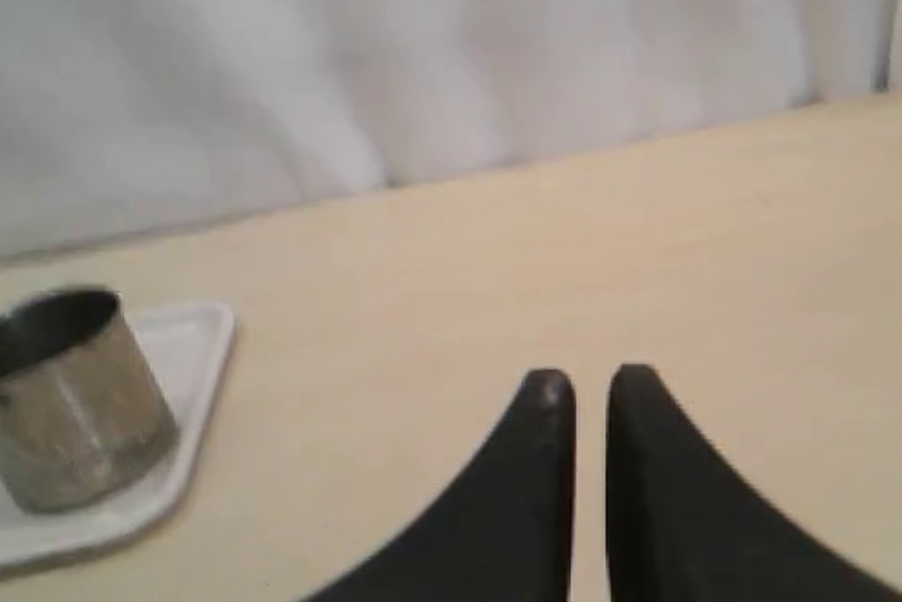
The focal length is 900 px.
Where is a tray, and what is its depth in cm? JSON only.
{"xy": [185, 337], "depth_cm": 54.6}
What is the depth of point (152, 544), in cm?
39.9
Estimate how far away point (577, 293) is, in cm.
52.8
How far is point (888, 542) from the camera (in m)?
0.339
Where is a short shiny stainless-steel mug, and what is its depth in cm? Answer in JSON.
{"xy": [75, 419], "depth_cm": 40.9}
